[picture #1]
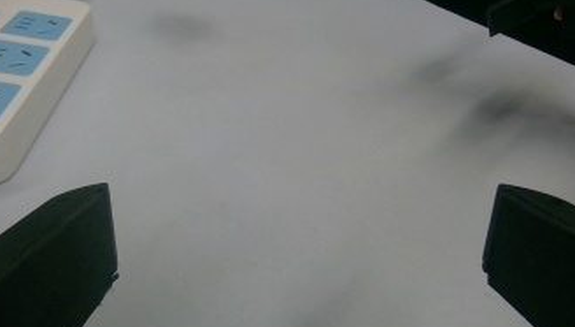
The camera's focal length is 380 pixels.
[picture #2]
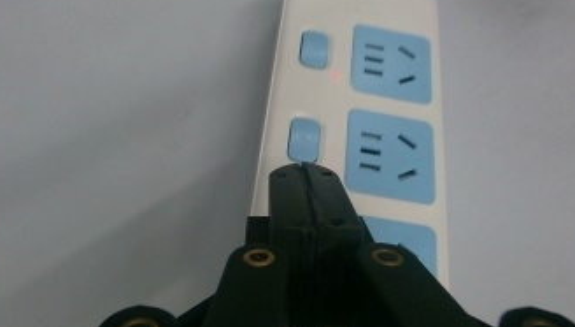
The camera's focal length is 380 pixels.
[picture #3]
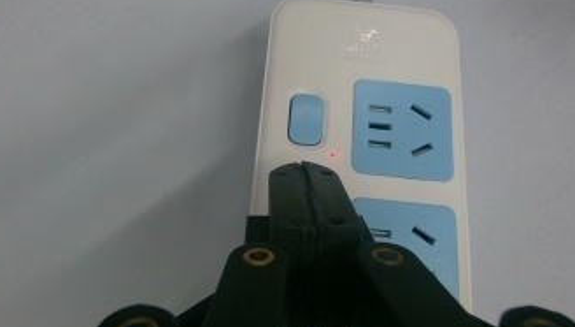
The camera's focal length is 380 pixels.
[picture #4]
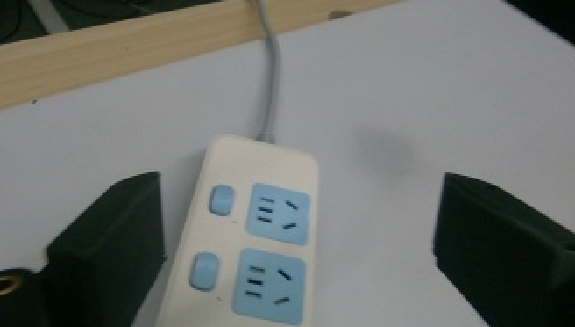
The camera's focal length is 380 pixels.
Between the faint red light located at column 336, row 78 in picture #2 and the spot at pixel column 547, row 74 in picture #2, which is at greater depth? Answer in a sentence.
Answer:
Out of the faint red light located at column 336, row 78 in picture #2 and the spot at pixel column 547, row 74 in picture #2, the one further from the camera is the spot at pixel column 547, row 74 in picture #2.
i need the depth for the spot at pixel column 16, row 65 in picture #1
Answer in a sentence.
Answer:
Measured from the camera, the spot at pixel column 16, row 65 in picture #1 is 205 millimeters away.
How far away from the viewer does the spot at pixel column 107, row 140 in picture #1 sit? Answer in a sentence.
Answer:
Looking through the camera, the spot at pixel column 107, row 140 in picture #1 is about 225 millimeters away.
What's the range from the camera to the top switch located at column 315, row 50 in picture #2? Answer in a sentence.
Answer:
The depth of the top switch located at column 315, row 50 in picture #2 is 157 millimeters.
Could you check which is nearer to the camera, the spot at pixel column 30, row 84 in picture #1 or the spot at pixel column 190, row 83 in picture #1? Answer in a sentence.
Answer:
Checking the spot at pixel column 30, row 84 in picture #1 against the spot at pixel column 190, row 83 in picture #1, the one with less depth is the spot at pixel column 30, row 84 in picture #1.
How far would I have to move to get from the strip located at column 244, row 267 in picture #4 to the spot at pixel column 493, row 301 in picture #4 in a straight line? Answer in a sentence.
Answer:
The real-world distance between the strip located at column 244, row 267 in picture #4 and the spot at pixel column 493, row 301 in picture #4 is approximately 127 millimeters.
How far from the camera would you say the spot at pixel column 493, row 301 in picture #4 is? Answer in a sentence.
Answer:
Along the camera's viewing axis, the spot at pixel column 493, row 301 in picture #4 is 80 millimeters out.
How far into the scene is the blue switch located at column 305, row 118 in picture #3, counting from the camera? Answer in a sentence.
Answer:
By my estimate, the blue switch located at column 305, row 118 in picture #3 is 128 millimeters from the camera.
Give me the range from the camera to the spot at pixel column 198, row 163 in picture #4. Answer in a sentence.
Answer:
The spot at pixel column 198, row 163 in picture #4 is at a depth of 255 millimeters.
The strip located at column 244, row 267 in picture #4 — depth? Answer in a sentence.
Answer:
The strip located at column 244, row 267 in picture #4 appears at a camera distance of 187 millimeters.
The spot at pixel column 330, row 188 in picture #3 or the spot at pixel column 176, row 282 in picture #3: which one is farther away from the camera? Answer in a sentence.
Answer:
Measured from the camera, the farther of the spot at pixel column 330, row 188 in picture #3 and the spot at pixel column 176, row 282 in picture #3 is the spot at pixel column 176, row 282 in picture #3.
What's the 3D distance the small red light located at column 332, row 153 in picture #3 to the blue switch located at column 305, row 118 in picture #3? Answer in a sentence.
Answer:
The estimated distance from the blue switch located at column 305, row 118 in picture #3 to the small red light located at column 332, row 153 in picture #3 is 15 millimeters.
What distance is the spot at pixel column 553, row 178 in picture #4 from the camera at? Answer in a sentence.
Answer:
From the lens, the spot at pixel column 553, row 178 in picture #4 is about 342 millimeters away.
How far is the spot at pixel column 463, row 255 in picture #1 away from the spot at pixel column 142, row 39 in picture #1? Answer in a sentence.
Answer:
A string stretched from the spot at pixel column 463, row 255 in picture #1 to the spot at pixel column 142, row 39 in picture #1 would measure 288 millimeters.
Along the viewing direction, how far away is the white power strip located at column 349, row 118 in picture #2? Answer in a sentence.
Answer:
The distance from the camera to the white power strip located at column 349, row 118 in picture #2 comes out to 147 millimeters.
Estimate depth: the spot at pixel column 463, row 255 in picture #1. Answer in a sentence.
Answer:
The depth of the spot at pixel column 463, row 255 in picture #1 is 229 millimeters.
